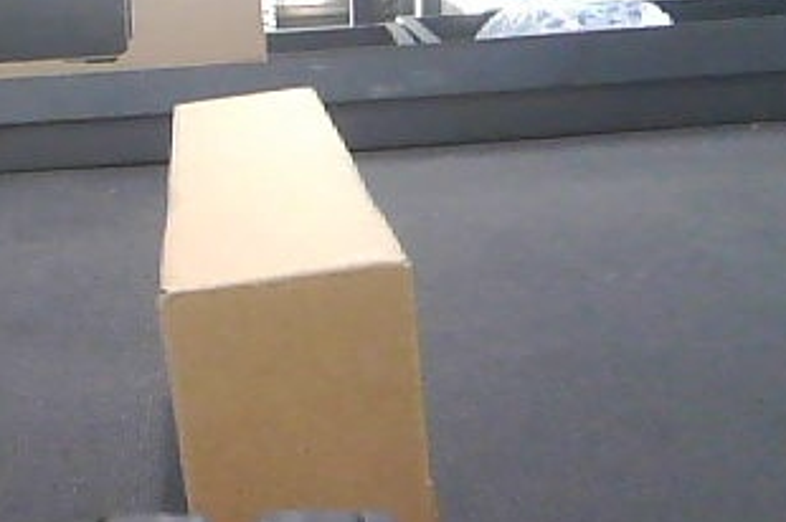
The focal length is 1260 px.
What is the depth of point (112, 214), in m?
0.875
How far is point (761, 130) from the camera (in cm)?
96.9
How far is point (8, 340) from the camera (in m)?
0.659
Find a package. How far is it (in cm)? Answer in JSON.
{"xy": [290, 282], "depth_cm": 26.3}
